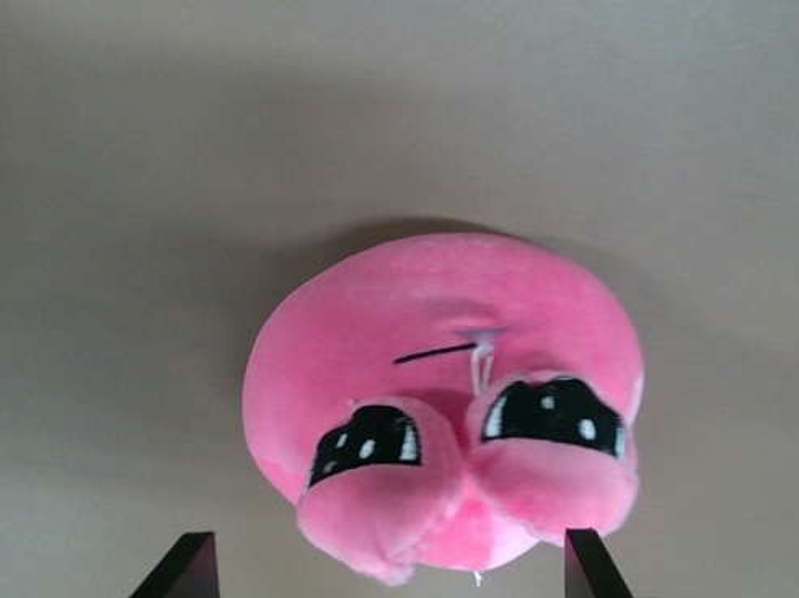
finger alignment to the toy at (445, 386): 0.6 inches to the right, 1.0 inches up
the toy at (445, 386) depth along approach from the fingertips: 2.7 inches
